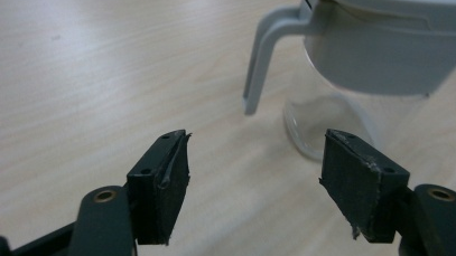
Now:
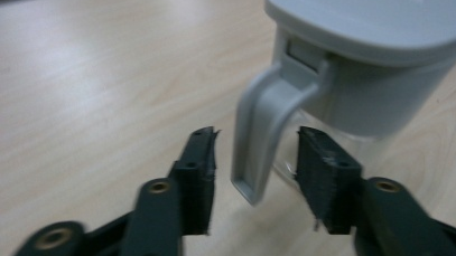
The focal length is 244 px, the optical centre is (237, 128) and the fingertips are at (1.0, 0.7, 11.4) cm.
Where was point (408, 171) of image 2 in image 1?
[439, 161]
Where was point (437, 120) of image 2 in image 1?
out of view
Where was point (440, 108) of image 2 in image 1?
out of view
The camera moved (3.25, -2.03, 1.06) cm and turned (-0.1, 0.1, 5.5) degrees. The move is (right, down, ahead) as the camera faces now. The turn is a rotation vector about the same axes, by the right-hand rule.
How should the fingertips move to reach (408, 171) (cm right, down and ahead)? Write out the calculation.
Same point in image 1: (439, 161)
Lens distortion: small
With the camera's turn undone = (439, 161) rotated by (0.1, -0.1, -5.5) degrees = (440, 141)
Disparity in x = 440 − 408 = 32 px
Pixels from centre = 440 − 237 = 203 px
Depth = (focal length × move right − pixels from centre × move ahead) / disparity = (244 × 3.25 − 203 × 1.06) / 32 = (793 − 215.18) / 32 = 577.82 / 32 = 18.1 cm
Right of the camera = (x − centre x) × depth / focal length = (408 − 237) × 18.1 / 244 = 12.7 cm
Down from the camera = (y − centre y) × depth / focal length = (171 − 128) × 18.1 / 244 = 3.2 cm
Offset = (right, down, depth) − fingertips = (12.7, 3.2, 18.1) − (1.0, 0.7, 11.4) = (11.7, 2.5, 6.7) cm
Between the fingers? no
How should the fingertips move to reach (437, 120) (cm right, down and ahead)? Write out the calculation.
Same point in image 1: out of view, so can't triangulate
Estimated depth ≈ 20.6 cm
Right of the camera ≈ 17.1 cm
Down from the camera ≈ -0.7 cm
Offset = (right, down, depth) − fingertips = (17.1, -0.7, 20.6) − (1.0, 0.7, 11.4) = (16.1, -1.4, 9.2) cm
Between the fingers? no
